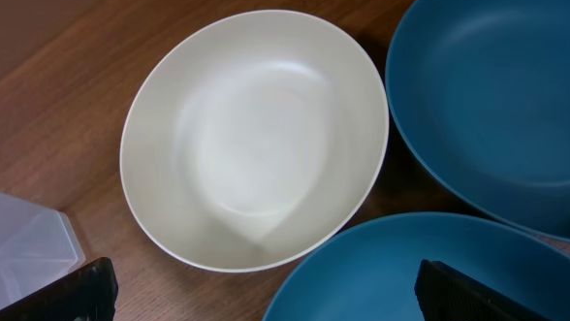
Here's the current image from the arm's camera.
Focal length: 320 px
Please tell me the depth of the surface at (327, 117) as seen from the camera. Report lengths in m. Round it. about 0.26 meters
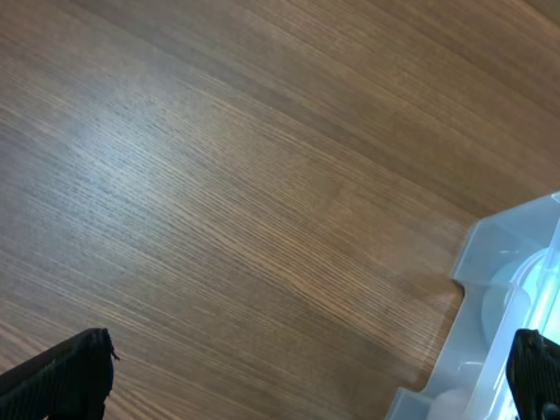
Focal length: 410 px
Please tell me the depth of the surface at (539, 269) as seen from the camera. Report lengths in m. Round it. about 0.24 meters
